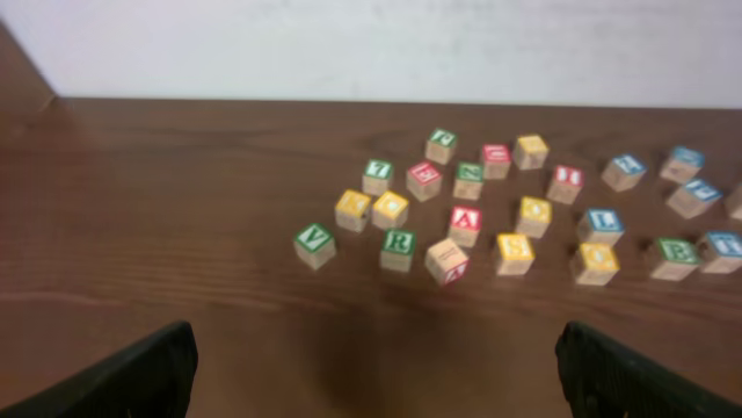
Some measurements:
The span of the block @ (313, 242) from edge to edge is 41 mm.
The yellow cube @ (392, 204) has a depth from the camera of 411 mm.
From the lens, the block @ (313, 242) is about 381 mm away.
